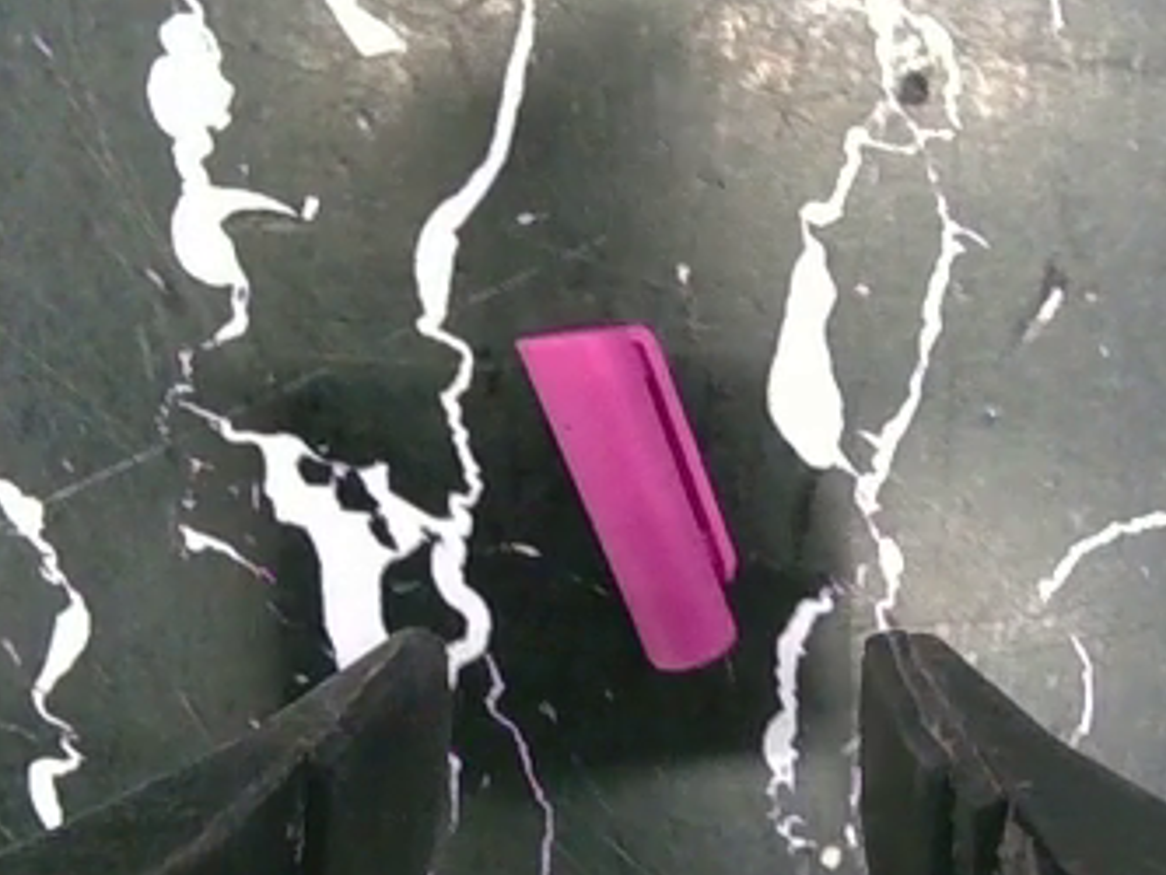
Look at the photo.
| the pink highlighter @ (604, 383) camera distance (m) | 0.151 |
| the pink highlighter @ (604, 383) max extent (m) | 0.041 |
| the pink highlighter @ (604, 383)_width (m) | 0.014 |
